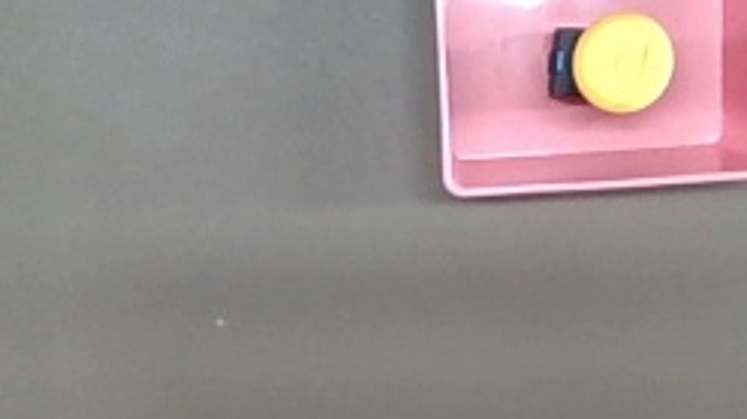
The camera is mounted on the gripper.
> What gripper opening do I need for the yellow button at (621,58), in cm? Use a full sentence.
The real width of the yellow button at (621,58) is roughly 4.0 centimetres.
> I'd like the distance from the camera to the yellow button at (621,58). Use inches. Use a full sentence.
Measured from the camera, the yellow button at (621,58) is 18.0 inches away.
